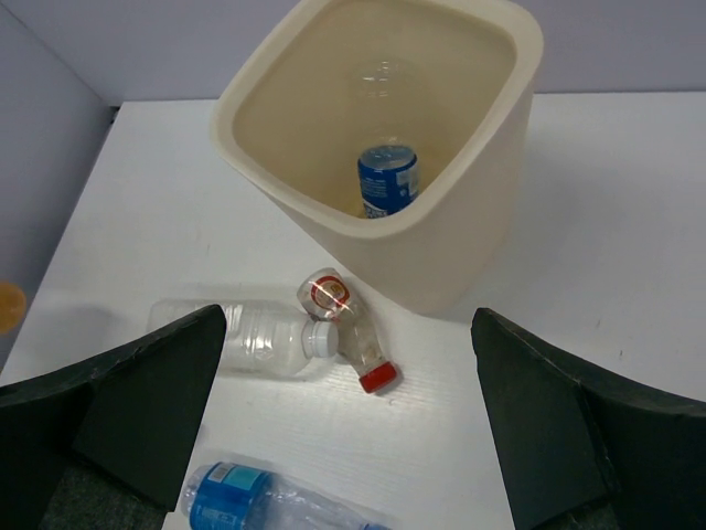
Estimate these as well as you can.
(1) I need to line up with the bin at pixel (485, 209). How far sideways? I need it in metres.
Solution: I'd say 0.100 m right.
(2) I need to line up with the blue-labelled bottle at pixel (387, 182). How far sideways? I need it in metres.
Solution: I'd say 0.027 m right.
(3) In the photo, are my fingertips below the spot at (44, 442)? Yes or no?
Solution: No.
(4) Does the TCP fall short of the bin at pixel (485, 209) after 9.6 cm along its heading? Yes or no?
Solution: yes
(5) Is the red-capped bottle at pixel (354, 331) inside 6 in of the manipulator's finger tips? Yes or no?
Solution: no
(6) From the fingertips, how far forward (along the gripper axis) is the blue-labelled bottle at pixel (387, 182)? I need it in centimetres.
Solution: 23.2 cm along the approach axis.
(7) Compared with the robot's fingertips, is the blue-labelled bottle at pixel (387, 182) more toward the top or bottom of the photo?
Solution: The blue-labelled bottle at pixel (387, 182) is nearer the top of the photo than the robot's fingertips.
